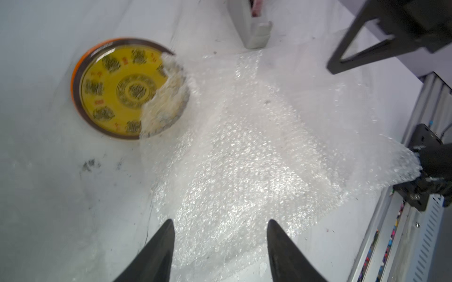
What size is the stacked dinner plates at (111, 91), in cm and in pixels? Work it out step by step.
Physical size ≈ 14.6 cm
Edges: (95, 127), (137, 38)
Apparent size = √((137 − 95)² + (127 − 38)²) = 98 px
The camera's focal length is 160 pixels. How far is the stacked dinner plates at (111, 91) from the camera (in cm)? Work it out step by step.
Depth = focal length × physical size ÷ apparent size = 160 × 14.6 ÷ 98 = 23.8 cm
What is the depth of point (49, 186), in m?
0.196
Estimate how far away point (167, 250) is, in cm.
8.2
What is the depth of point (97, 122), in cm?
21.4
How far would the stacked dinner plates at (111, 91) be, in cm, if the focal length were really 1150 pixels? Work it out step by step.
Depth = focal length × physical size ÷ apparent size = 1150 × 14.6 ÷ 98 = 171.3 cm
